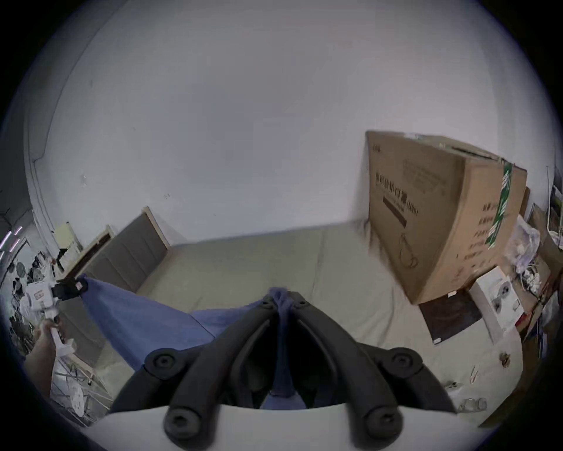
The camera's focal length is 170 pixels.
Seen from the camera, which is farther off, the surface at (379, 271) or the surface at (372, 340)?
surface at (379, 271)
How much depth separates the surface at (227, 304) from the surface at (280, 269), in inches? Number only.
4.7
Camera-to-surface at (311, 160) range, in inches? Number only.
31.1
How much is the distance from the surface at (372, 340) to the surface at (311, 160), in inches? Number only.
31.6
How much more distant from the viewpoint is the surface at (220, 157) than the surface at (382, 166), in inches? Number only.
8.1
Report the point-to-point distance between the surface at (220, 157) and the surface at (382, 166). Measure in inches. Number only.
31.5
